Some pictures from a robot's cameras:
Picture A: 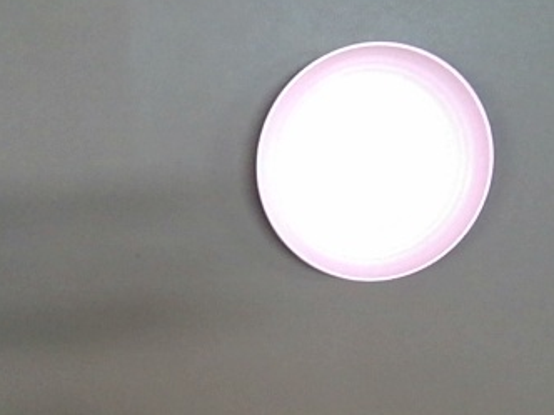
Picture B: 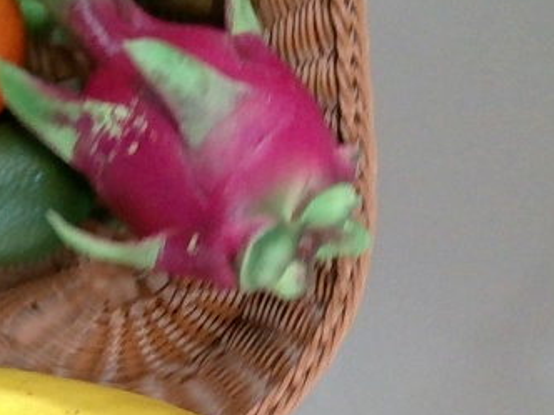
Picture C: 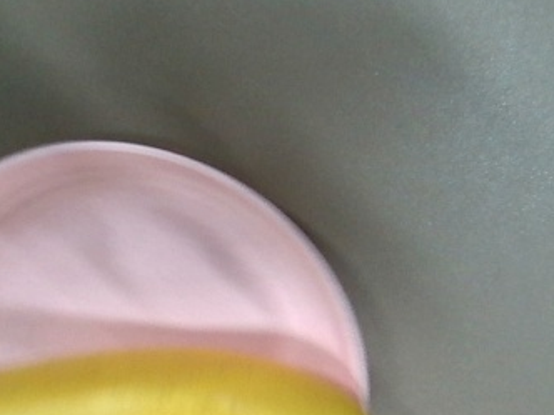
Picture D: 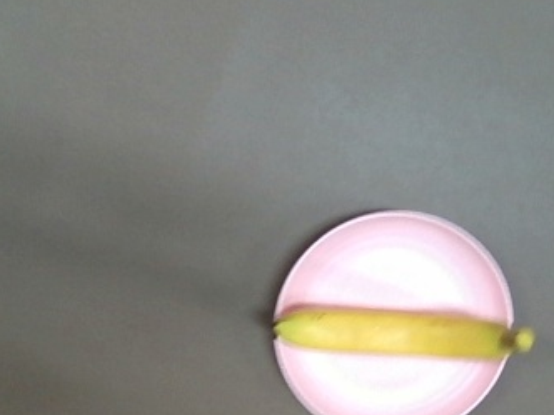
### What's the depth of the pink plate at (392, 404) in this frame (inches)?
That's 22.2 in.

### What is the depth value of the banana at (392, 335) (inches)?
The camera is 20.9 in from the banana at (392, 335).

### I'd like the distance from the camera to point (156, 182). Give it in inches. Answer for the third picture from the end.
About 9.5 in.

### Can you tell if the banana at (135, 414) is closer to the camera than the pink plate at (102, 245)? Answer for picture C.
Yes

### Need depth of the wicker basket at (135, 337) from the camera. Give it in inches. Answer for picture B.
It's 12.7 in away.

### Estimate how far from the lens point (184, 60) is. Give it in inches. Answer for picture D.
Roughly 21.7 in from the viewpoint.

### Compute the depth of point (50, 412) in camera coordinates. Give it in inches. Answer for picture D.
Looks like 22.7 in.

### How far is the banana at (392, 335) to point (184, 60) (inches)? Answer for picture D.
Best guess: 11.3 in.

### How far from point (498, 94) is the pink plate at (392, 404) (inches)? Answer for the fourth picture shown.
They're about 11.0 in apart.

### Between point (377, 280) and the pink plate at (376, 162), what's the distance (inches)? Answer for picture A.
Just about 4.2 in.

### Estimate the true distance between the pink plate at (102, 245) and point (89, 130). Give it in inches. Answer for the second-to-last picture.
roughly 1.9 in

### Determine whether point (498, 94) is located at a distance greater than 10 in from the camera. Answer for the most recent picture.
Yes

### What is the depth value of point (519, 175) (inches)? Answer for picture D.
I'd say 21.8 in.

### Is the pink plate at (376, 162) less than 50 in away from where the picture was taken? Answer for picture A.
Yes

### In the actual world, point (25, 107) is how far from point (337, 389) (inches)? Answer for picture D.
Approximately 14.4 in.

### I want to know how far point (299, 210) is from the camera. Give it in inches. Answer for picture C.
It's roughly 10.3 in from the lens.

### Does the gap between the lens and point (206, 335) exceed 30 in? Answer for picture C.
No

